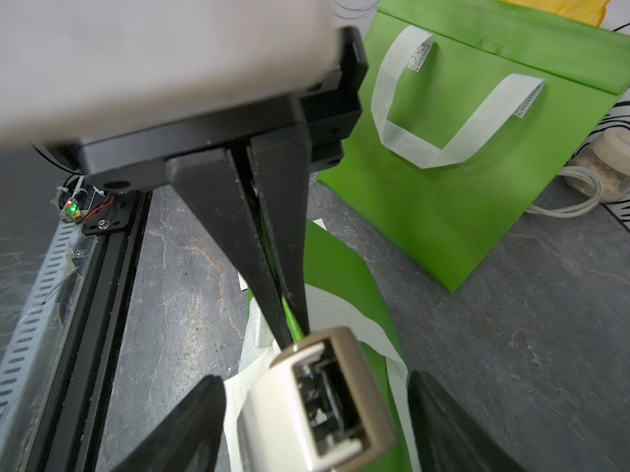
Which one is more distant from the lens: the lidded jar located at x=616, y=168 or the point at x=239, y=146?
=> The lidded jar located at x=616, y=168
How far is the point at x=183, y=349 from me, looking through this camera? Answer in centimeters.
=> About 31.8 cm
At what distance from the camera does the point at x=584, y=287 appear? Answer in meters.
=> About 0.337 m
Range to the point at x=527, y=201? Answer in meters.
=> About 0.239 m
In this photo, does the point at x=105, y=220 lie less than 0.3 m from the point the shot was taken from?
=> No
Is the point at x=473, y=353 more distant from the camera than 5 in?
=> Yes
